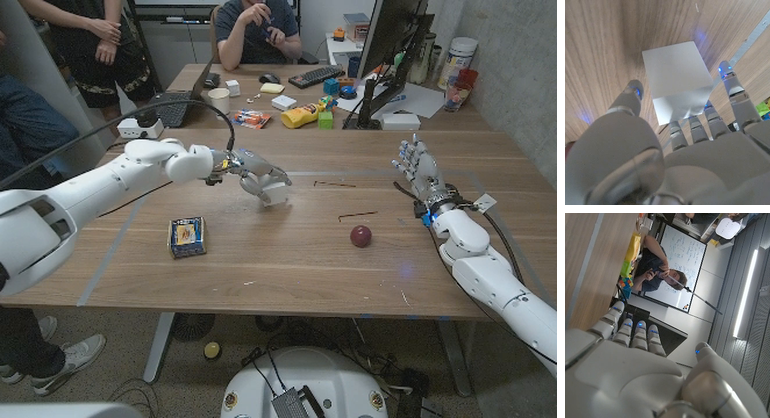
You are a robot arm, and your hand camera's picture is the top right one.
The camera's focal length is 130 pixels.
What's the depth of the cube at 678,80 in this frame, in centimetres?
13
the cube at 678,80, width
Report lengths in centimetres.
6
